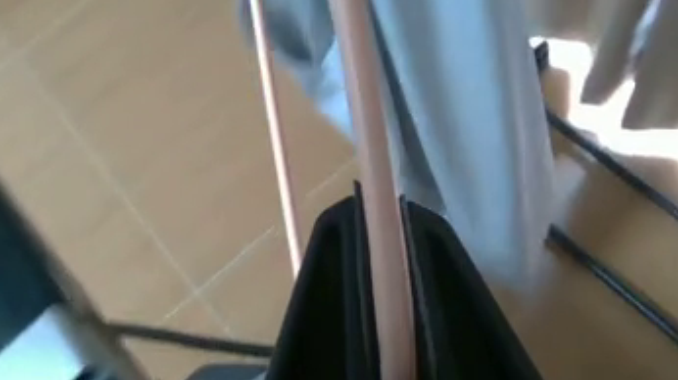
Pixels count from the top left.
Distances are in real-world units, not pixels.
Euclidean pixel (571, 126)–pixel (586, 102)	4.7 cm
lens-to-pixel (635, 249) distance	101.5 cm
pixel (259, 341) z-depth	113.5 cm
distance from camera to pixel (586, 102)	111.7 cm
